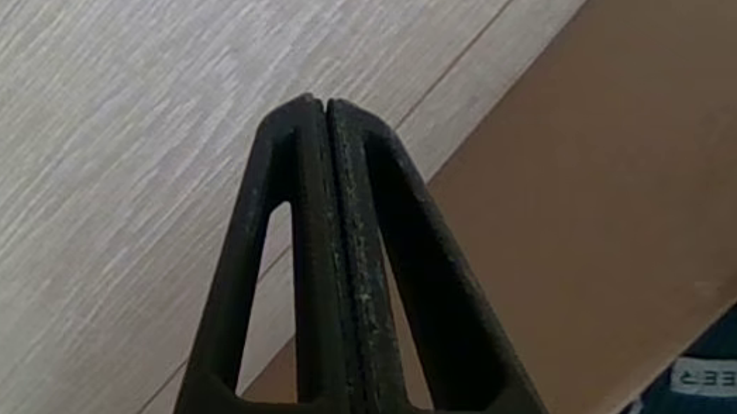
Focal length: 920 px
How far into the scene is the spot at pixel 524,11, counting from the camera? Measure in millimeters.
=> 321 millimeters
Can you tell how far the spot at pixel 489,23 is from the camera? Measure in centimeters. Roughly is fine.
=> 32 centimeters
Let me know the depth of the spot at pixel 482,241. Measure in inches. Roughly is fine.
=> 12 inches
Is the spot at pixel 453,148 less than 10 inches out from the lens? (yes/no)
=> no
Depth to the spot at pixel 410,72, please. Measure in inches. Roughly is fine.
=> 13 inches
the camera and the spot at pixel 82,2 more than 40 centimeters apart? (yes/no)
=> no
